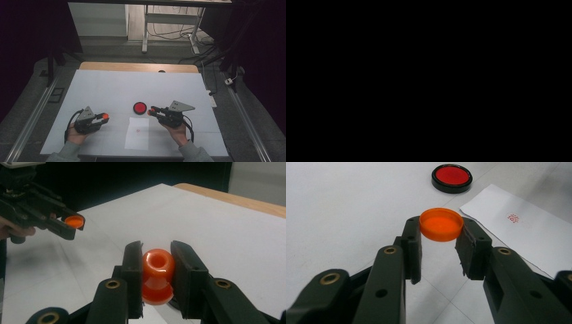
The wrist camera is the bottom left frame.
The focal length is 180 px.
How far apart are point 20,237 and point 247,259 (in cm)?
37.6

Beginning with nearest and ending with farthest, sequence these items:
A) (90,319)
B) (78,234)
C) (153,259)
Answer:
(90,319) < (153,259) < (78,234)

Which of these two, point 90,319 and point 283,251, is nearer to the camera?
point 90,319

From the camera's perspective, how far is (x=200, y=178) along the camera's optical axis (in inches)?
50.83

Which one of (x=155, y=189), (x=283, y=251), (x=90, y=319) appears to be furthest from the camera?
(x=155, y=189)

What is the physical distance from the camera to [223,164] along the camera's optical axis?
1.428 metres

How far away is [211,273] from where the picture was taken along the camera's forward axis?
25.8 cm

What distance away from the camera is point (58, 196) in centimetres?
29.5

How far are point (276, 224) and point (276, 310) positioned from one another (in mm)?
206

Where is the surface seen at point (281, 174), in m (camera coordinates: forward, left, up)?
(1.322, -1.023, 0.504)

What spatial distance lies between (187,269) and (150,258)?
0.020 m

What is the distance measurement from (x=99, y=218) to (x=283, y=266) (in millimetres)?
389

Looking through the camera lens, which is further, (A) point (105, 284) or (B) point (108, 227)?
(B) point (108, 227)

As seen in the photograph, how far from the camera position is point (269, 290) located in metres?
0.222

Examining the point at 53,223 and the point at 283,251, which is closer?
the point at 53,223

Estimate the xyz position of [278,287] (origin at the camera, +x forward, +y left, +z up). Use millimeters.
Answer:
(224, -171, -56)

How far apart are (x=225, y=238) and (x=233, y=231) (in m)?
0.027

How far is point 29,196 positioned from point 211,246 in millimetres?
304

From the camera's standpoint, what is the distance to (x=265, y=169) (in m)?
1.379

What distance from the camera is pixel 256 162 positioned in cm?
140.4

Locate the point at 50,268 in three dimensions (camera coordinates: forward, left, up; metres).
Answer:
(0.316, 0.167, -0.046)

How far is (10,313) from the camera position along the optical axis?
0.245 metres

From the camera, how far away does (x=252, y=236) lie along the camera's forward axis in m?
0.317
